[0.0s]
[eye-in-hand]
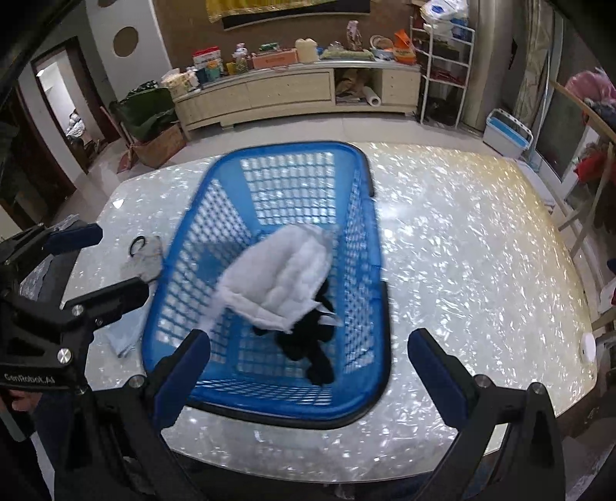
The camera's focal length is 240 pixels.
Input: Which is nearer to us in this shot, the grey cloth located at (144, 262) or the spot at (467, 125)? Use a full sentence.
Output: The grey cloth located at (144, 262) is closer to the camera.
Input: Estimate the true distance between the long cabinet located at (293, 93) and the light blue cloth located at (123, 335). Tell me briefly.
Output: ~61.5 inches
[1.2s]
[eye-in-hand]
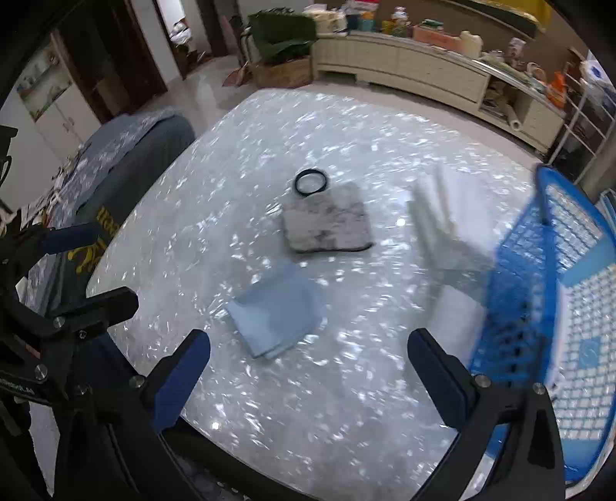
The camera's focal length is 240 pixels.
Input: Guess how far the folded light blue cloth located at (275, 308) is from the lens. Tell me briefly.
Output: It's roughly 8.9 inches from the lens.
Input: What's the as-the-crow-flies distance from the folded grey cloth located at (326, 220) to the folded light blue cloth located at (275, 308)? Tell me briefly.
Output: I'd say 4.2 inches.
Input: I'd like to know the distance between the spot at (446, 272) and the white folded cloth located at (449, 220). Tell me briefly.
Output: Approximately 2.2 inches.
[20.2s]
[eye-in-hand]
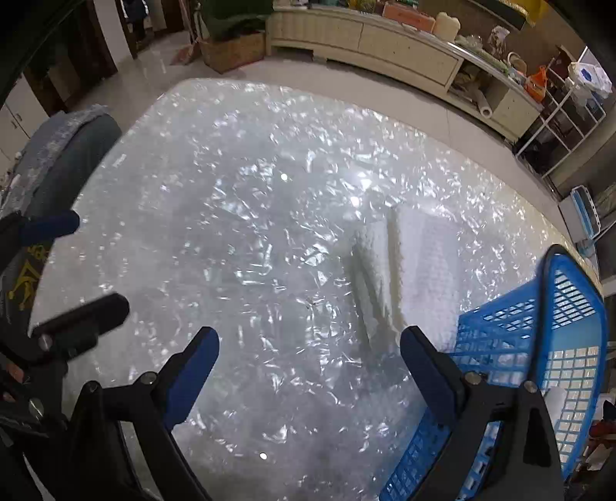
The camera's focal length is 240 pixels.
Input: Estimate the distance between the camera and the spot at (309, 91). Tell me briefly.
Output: Maybe 36.3 inches.
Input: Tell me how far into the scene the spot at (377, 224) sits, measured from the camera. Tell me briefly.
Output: Close to 6.8 inches.
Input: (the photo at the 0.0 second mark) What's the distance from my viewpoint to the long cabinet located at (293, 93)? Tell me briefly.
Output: 48.8 inches, roughly.
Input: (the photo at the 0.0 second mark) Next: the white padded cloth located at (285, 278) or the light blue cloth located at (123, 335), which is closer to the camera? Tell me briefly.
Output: Pretty sure it's the white padded cloth.
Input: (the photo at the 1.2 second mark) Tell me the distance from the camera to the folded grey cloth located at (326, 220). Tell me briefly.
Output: Somewhere near 9.9 inches.
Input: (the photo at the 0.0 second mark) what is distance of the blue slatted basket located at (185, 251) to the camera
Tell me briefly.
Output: Estimated at 7.7 inches.
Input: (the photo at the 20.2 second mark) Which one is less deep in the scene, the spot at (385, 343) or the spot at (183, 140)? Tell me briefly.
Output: It looks like the spot at (385, 343) is nearer.
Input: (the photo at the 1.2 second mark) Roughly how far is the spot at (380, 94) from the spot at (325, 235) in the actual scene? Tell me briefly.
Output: Roughly 55.5 inches.
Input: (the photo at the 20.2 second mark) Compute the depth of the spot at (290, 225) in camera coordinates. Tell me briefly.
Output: Close to 8.1 inches.
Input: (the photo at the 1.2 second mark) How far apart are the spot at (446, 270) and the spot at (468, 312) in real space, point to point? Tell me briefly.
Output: 2.2 inches or so.
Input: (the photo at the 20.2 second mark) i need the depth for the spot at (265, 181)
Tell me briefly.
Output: The spot at (265, 181) sits about 8.6 inches away.
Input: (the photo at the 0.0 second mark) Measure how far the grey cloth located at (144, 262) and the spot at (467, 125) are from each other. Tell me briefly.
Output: About 79.6 inches, straight-line.
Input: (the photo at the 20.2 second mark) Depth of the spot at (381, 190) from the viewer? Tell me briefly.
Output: 8.9 inches, roughly.
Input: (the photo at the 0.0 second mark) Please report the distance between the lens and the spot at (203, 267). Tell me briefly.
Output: I'd estimate 8.8 inches.
